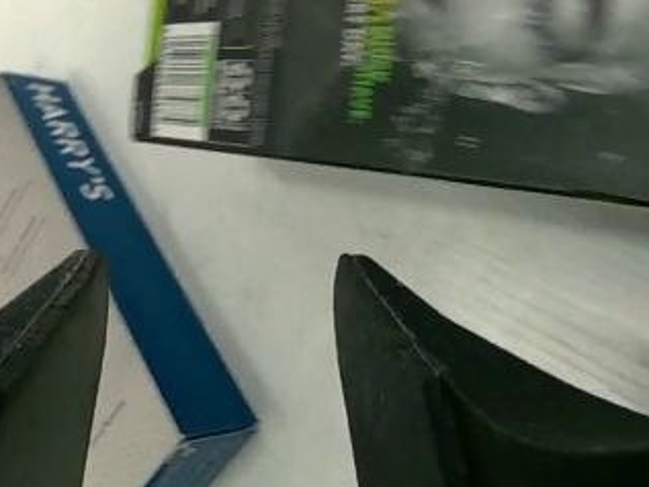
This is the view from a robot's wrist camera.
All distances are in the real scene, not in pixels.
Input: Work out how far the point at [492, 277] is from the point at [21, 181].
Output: 7.7 in
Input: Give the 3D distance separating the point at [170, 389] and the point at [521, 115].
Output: 6.1 in
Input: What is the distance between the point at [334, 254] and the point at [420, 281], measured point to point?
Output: 1.3 in
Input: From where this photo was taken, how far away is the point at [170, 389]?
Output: 10.3 in
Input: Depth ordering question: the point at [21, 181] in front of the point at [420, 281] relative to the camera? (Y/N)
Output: N
